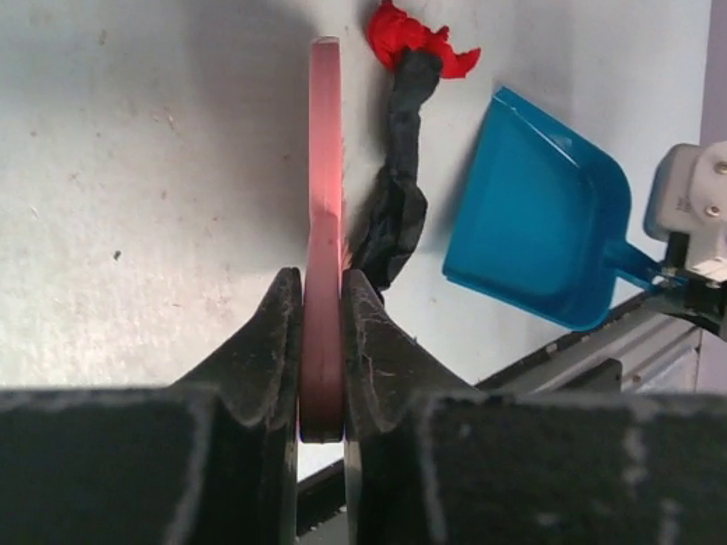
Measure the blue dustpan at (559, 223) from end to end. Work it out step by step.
Physical span: about 11.7 cm
Edges: (525, 309), (592, 144)
Apparent span = sqrt((592 - 525)^2 + (309 - 144)^2) = 178 px
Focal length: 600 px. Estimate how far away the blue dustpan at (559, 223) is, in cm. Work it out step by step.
Distance from the camera = focal length * physical span / apparent span = 600 * 11.7 / 178 = 39.4 cm
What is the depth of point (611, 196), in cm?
39.3
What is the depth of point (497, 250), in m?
0.37
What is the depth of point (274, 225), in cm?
27.7
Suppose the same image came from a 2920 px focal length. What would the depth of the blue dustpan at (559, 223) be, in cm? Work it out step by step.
Distance from the camera = focal length * physical span / apparent span = 2920 * 11.7 / 178 = 191.9 cm
